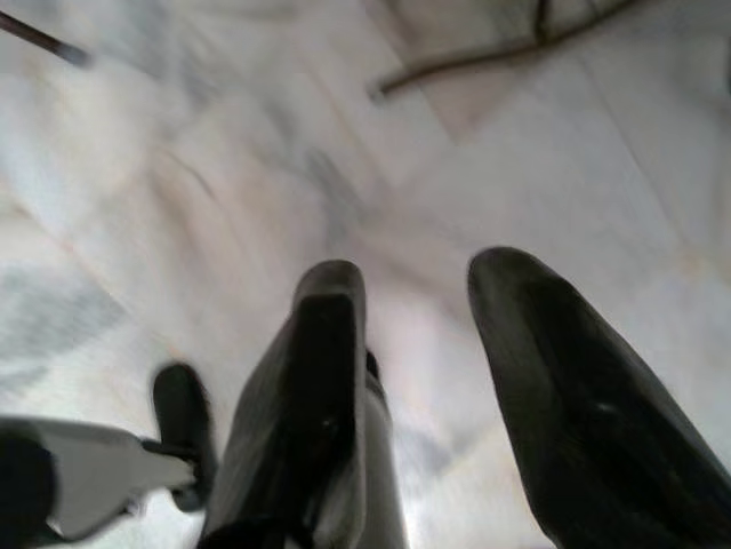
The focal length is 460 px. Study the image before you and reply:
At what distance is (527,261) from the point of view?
87 mm

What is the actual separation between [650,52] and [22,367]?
111.4cm

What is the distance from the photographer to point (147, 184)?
65.7 cm

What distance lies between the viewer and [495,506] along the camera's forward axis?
2.005ft

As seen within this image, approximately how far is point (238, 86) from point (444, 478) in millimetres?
625

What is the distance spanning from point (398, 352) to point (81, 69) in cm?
62.1

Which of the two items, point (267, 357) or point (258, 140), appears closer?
point (267, 357)

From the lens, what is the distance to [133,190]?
2.152 feet

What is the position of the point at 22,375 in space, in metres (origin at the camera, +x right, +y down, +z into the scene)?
(-0.477, 0.147, 0.629)

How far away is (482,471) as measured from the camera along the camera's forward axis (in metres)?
0.617

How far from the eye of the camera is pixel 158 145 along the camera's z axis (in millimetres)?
663

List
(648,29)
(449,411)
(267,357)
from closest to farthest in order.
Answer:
(267,357) < (449,411) < (648,29)

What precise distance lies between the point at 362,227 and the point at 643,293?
40.5 cm

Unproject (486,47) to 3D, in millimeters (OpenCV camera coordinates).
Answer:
(182, -343, 714)

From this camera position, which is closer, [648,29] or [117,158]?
[117,158]

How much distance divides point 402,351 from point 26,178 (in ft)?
1.938

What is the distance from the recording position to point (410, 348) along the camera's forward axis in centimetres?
63.5

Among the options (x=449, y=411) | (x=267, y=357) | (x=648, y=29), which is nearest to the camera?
(x=267, y=357)

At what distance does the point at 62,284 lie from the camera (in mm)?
641

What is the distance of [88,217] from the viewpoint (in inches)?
25.63

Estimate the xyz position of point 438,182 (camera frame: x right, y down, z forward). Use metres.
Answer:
(0.099, -0.124, 0.661)

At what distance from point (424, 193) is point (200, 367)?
0.395m

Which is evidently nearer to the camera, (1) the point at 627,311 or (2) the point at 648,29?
(1) the point at 627,311
